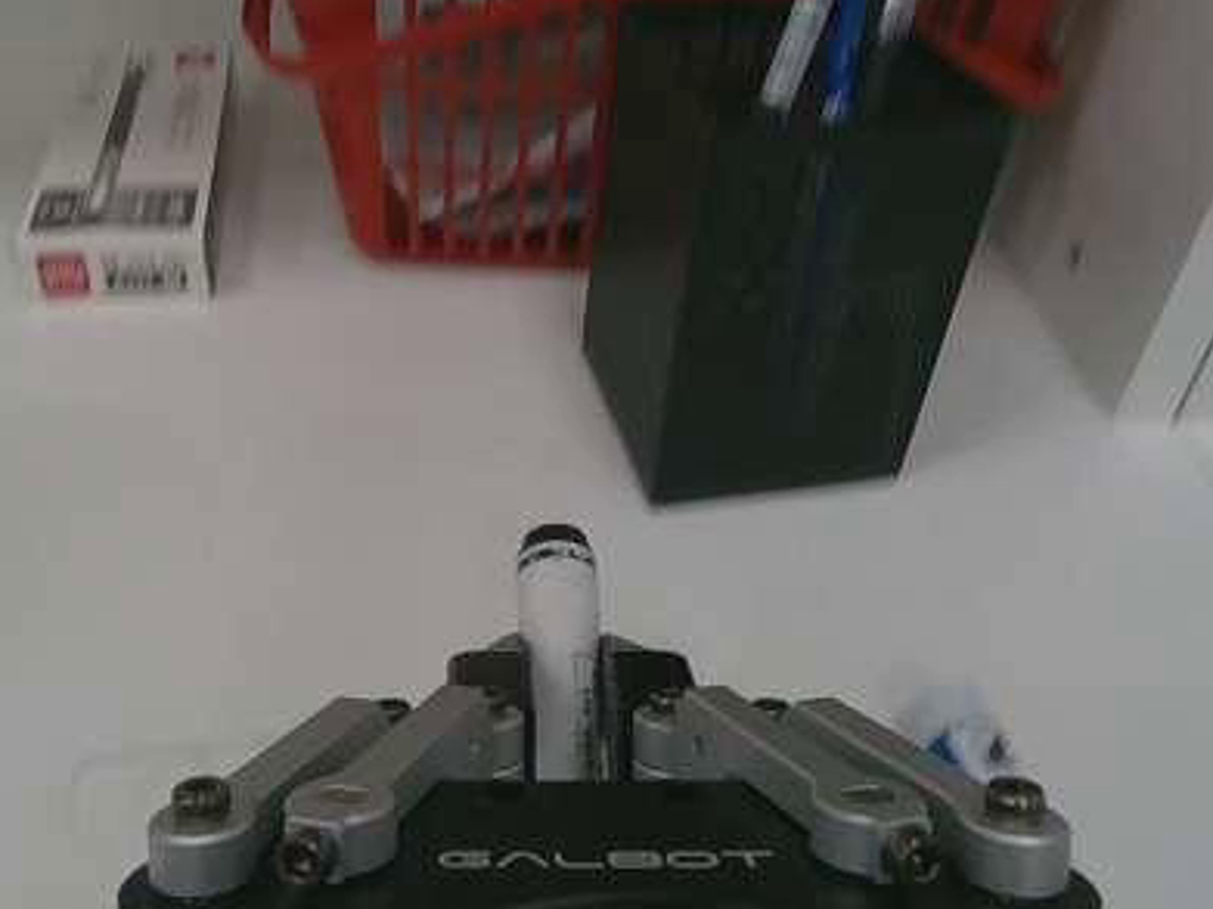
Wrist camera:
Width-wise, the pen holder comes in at 9.1 centimetres.
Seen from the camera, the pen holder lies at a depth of 27.3 centimetres.
